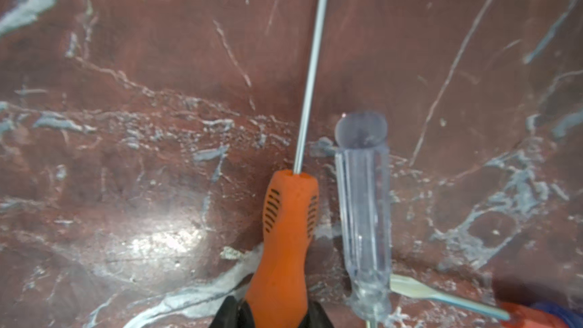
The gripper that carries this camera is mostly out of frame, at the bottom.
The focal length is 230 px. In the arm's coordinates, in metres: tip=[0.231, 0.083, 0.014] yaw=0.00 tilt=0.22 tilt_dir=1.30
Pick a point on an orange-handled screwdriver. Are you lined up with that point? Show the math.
Orange-handled screwdriver: pixel (275, 301)
Where the gripper would land: (272, 313)
Error right in the picture ≈ 0.000 m
Error up in the picture ≈ 0.020 m
Picture right, in the arm's axes = (cos(yaw), sin(yaw)) = (cos(0.00), sin(0.00)) = (1.000, 0.000)
Picture up, in the arm's axes = (-sin(yaw), cos(yaw)) = (0.000, 1.000)
Move = error right · picture right + error up · picture up = 0.000 · (1.000, 0.000) + 0.020 · (0.000, 1.000) = (0.000, 0.020) m
New position = tip + move = (0.231, 0.083) + (0.000, 0.020) = (0.231, 0.103) m
Length of the move = √(0.000² + 0.020²) = 0.02000 m
Lined up (within 0.02 m)? 0.02000 ≥ 0.02, so no
